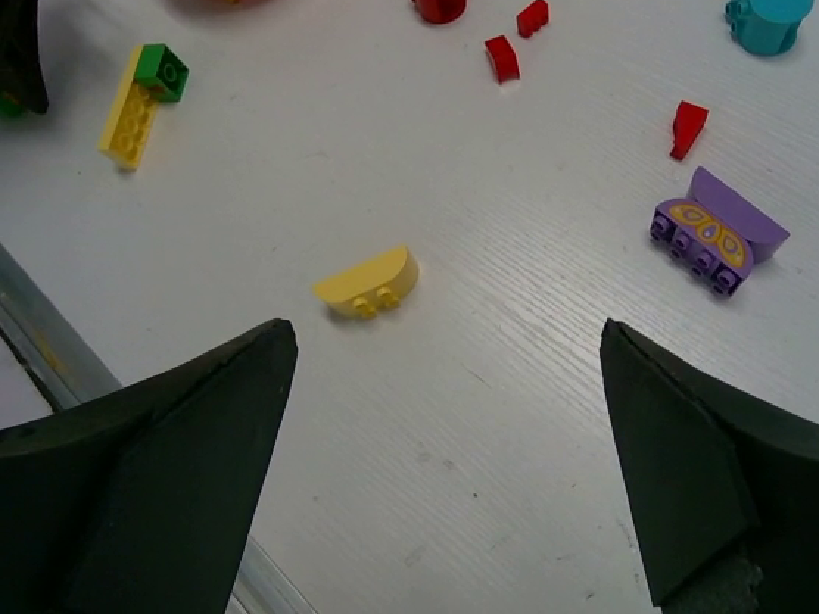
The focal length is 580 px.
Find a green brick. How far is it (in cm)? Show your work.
Pixel: (162, 72)
Edges: (154, 95), (169, 51)
Size in the image = √((169 - 154)² + (95 - 51)²) = 46 px
Physical size ≈ 3.7 cm
Depth = focal length × physical size / size in the image = 580 × 3.7 / 46 = 46.7 cm
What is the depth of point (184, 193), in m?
0.43
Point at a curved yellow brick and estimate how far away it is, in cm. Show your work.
Pixel: (371, 286)
Edges: (331, 307), (417, 266)
Size in the image = √((417 - 331)² + (307 - 266)²) = 95 px
Physical size ≈ 5.9 cm
Depth = focal length × physical size / size in the image = 580 × 5.9 / 95 = 36.0 cm
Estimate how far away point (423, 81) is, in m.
0.43
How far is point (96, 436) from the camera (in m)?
0.07
